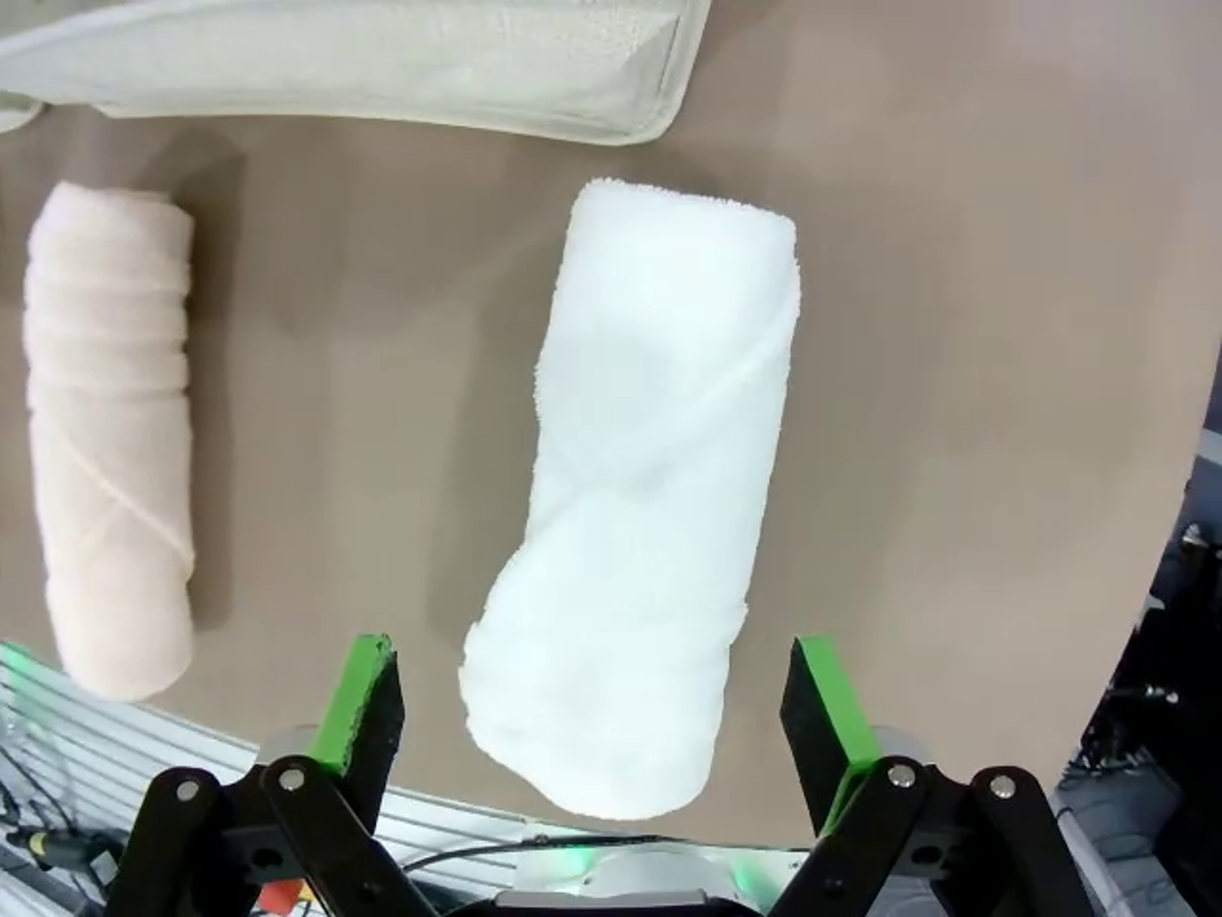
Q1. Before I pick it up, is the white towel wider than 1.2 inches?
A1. Yes.

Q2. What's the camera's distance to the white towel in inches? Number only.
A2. 7.7

